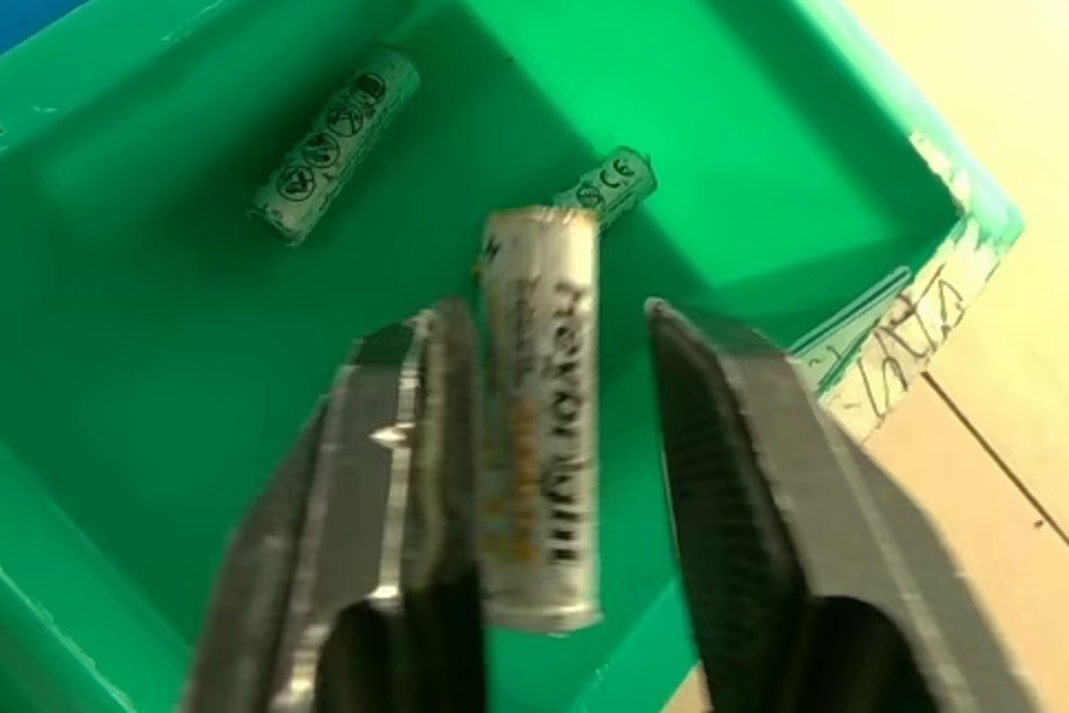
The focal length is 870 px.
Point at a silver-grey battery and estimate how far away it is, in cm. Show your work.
Position in the image: (541, 251)
Edges: (538, 209), (538, 629)
Size in pixels = 629 - 209 = 420 px
Real size ≈ 5.2 cm
Depth = focal length * real size / size in pixels = 870 * 5.2 / 420 = 10.8 cm
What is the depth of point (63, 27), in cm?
11.1
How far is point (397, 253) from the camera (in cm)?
20.1
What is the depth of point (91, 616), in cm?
12.2
